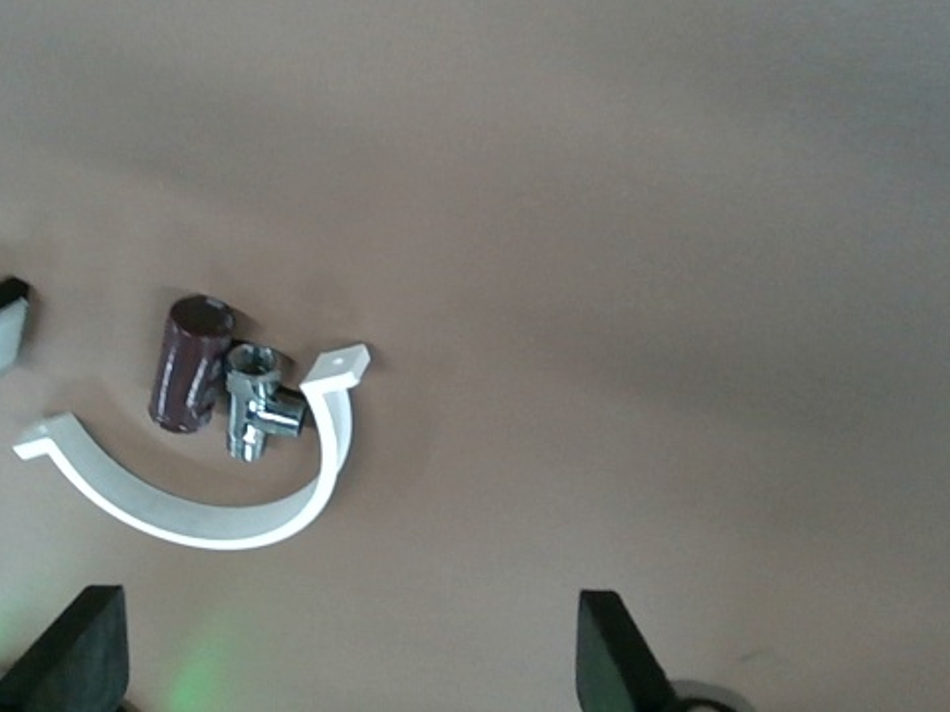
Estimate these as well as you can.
From the camera's viewpoint, is the gripper to the left of the dark red cylinder?
A) Yes B) No
B) No
As seen in the frame, on which horizontal side of the fingertips is the small metal fitting?
A) left B) right
A) left
Gripper should close in on the small metal fitting. Down or up in the image?
A) up B) down
A) up
